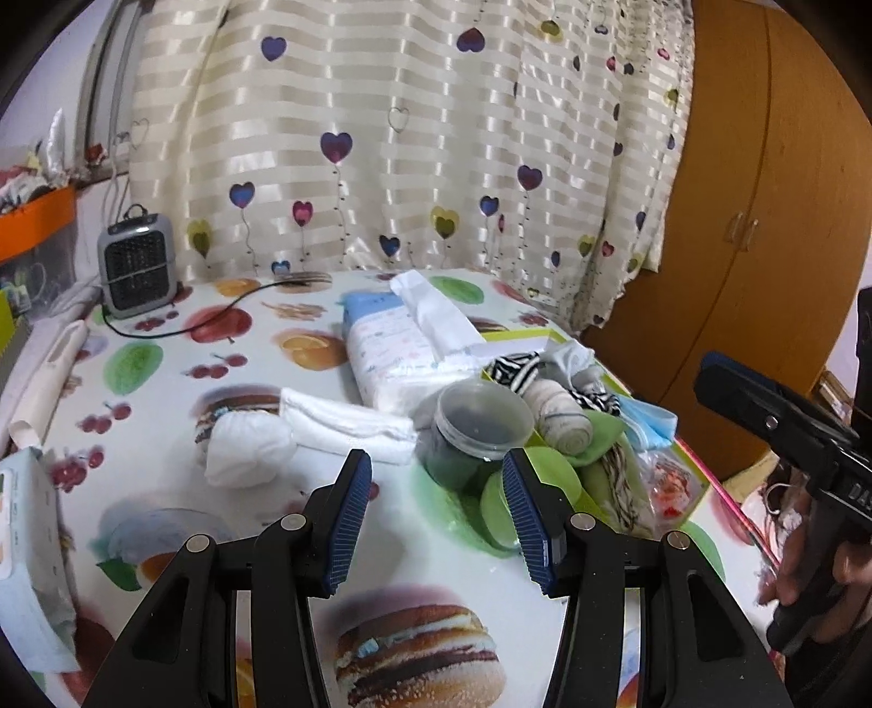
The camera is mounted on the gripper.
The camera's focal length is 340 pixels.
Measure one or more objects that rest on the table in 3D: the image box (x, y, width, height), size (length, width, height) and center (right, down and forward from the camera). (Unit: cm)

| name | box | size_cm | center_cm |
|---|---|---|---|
| crumpled white cloth | [204, 411, 93, 78] | [5.9, 4.2, 5.1] | [-11.9, 7.2, 18.8] |

